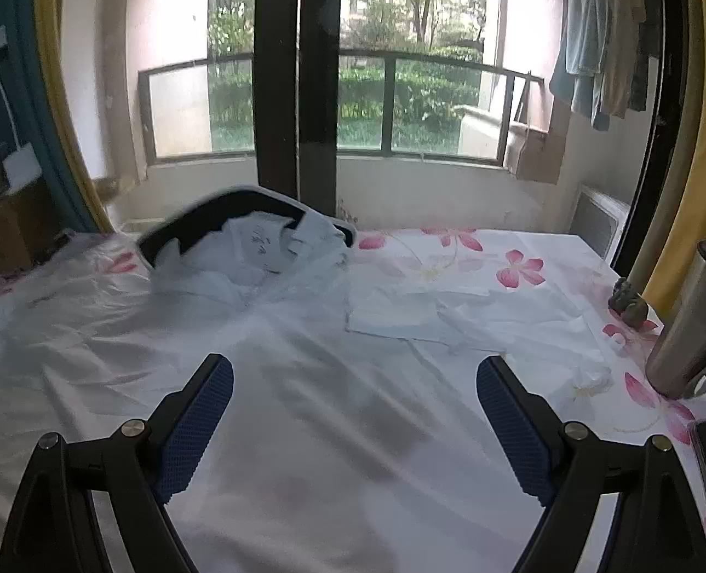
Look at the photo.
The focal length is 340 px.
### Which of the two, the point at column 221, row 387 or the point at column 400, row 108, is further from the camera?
Of the two, the point at column 221, row 387 and the point at column 400, row 108, the farther is the point at column 400, row 108.

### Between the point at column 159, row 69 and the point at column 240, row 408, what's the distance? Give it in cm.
The estimated distance from the point at column 240, row 408 to the point at column 159, row 69 is 207.5 cm.

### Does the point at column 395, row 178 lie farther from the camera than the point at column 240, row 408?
yep

